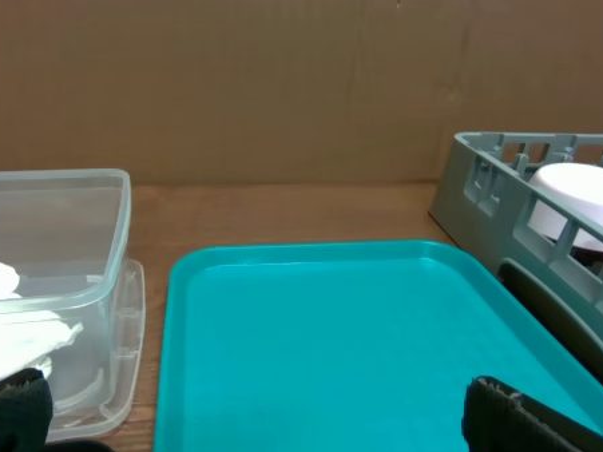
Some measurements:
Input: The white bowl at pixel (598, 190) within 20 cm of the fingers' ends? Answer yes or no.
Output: no
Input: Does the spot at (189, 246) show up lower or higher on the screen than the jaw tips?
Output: higher
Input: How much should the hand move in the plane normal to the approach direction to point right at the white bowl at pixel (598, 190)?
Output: right: 31.1 cm, down: 6.1 cm
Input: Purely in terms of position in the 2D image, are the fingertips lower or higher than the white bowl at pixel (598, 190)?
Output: lower
